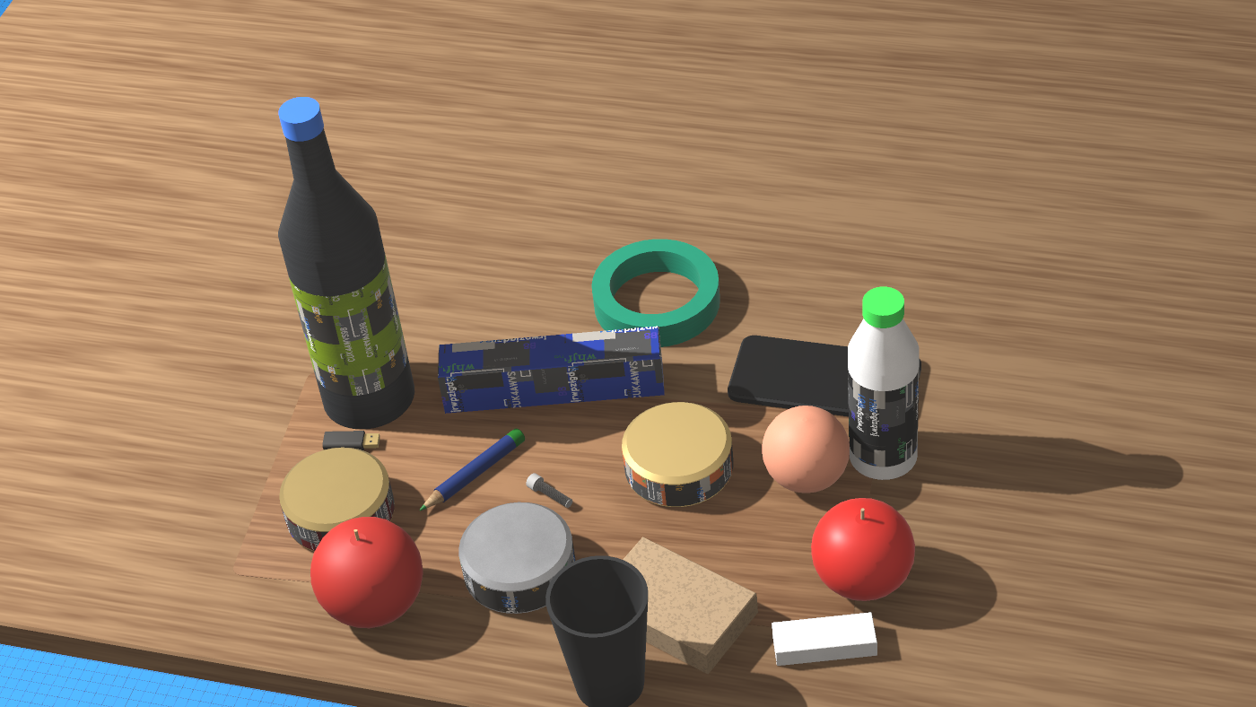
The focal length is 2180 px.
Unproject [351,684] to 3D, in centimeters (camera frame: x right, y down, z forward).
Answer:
(-20.1, 24.0, 158.7)

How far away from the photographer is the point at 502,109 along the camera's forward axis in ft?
6.67

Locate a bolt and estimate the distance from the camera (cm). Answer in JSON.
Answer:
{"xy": [549, 491], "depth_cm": 168.7}

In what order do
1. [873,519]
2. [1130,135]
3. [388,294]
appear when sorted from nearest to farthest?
[873,519] → [388,294] → [1130,135]

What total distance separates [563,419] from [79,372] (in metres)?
0.42

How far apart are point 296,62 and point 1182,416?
92.0cm

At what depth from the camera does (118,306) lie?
6.197 feet

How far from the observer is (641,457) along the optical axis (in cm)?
166.9

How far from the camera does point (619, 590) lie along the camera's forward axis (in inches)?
60.34

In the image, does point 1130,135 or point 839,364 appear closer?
point 839,364

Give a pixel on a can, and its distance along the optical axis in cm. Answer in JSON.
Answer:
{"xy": [334, 493], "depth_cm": 167.0}

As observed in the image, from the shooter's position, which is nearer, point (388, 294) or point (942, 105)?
point (388, 294)

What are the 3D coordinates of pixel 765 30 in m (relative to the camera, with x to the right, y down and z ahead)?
(0.132, -0.308, 2.084)

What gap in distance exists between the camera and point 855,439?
1664mm

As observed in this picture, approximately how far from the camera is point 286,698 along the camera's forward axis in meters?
2.62

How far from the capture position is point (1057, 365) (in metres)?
1.75

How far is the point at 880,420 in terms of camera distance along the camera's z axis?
5.351 ft

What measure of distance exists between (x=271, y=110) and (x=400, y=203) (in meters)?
0.20

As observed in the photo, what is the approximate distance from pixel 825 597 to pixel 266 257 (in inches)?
24.33
